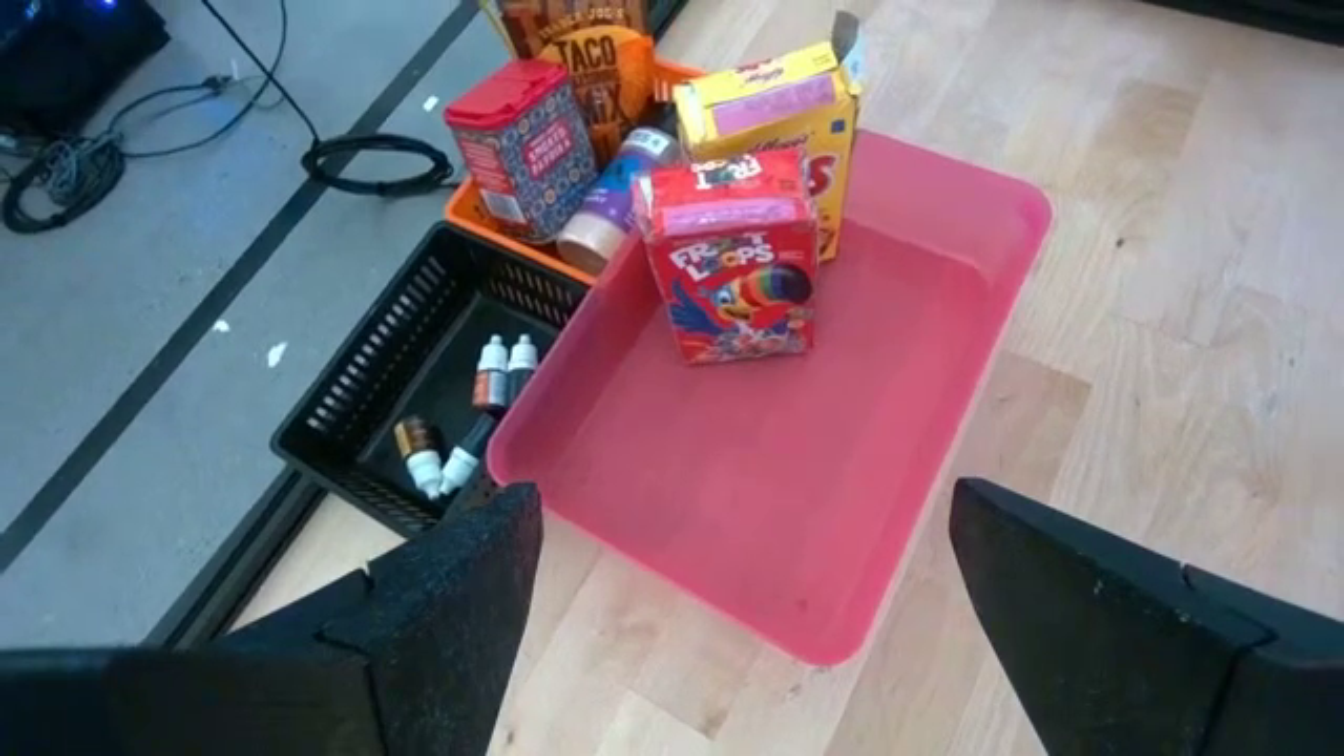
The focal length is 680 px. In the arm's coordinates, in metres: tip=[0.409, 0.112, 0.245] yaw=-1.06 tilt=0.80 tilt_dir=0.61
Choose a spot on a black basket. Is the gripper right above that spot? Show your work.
Black basket: at (469, 292)
Going straight down, the gripper lands at: (748, 643)
Offset right in the picture ≈ -0.163 m
Offset up in the picture ≈ 0.202 m
Picture right, in the arm's axes = (cos(yaw), sin(yaw)) = (cos(-1.06), sin(-1.06)) = (0.489, -0.872)
Picture up, in the arm's axes = (-sin(yaw), cos(yaw)) = (0.872, 0.489)
Move = offset right × picture right + offset up × picture up = -0.163 × (0.489, -0.872) + 0.202 × (0.872, 0.489) = (0.096, 0.241) m
Target = tip + move = (0.409, 0.112) + (0.096, 0.241) = (0.505, 0.353) m
Length of the move = √(0.096² + 0.241²) = 0.259 m
Lined up (within 0.02 m)? 0.259 ≥ 0.02, so no
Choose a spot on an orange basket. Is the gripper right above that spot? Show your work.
Orange basket: at (465, 211)
Going straight down, the gripper lands at: (748, 643)
Offset right in the picture ≈ -0.152 m
Offset up in the picture ≈ 0.227 m
Picture right, in the arm's axes = (cos(yaw), sin(yaw)) = (cos(-1.06), sin(-1.06)) = (0.489, -0.872)
Picture up, in the arm's axes = (-sin(yaw), cos(yaw)) = (0.872, 0.489)
Move = offset right × picture right + offset up × picture up = -0.152 × (0.489, -0.872) + 0.227 × (0.872, 0.489) = (0.124, 0.244) m
Target = tip + move = (0.409, 0.112) + (0.124, 0.244) = (0.533, 0.356) m
Length of the move = √(0.124² + 0.244²) = 0.274 m
Lined up (within 0.02 m)? 0.274 ≥ 0.02, so no
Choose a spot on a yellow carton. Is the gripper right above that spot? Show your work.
Yellow carton: at (778, 103)
Going straight down, the gripper lands at: (748, 643)
Offset right in the picture ≈ 0.022 m
Offset up in the picture ≈ 0.209 m
Picture right, in the arm's axes = (cos(yaw), sin(yaw)) = (cos(-1.06), sin(-1.06)) = (0.489, -0.872)
Picture up, in the arm's axes = (-sin(yaw), cos(yaw)) = (0.872, 0.489)
Move = offset right × picture right + offset up × picture up = 0.022 × (0.489, -0.872) + 0.209 × (0.872, 0.489) = (0.193, 0.083) m
Target = tip + move = (0.409, 0.112) + (0.193, 0.083) = (0.602, 0.195) m
Length of the move = √(0.193² + 0.083²) = 0.210 m
Lined up (within 0.02 m)? 0.210 ≥ 0.02, so no
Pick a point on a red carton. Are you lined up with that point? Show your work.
Red carton: at (729, 211)
Going straight down, the gripper lands at: (748, 643)
Offset right in the picture ≈ 0.000 m
Offset up in the picture ≈ 0.153 m
Picture right, in the arm's axes = (cos(yaw), sin(yaw)) = (cos(-1.06), sin(-1.06)) = (0.489, -0.872)
Picture up, in the arm's axes = (-sin(yaw), cos(yaw)) = (0.872, 0.489)
Move = offset right × picture right + offset up × picture up = 0.000 × (0.489, -0.872) + 0.153 × (0.872, 0.489) = (0.133, 0.075) m
Target = tip + move = (0.409, 0.112) + (0.133, 0.075) = (0.542, 0.187) m
Length of the move = √(0.133² + 0.075²) = 0.153 m
Lined up (within 0.02 m)? 0.153 ≥ 0.02, so no
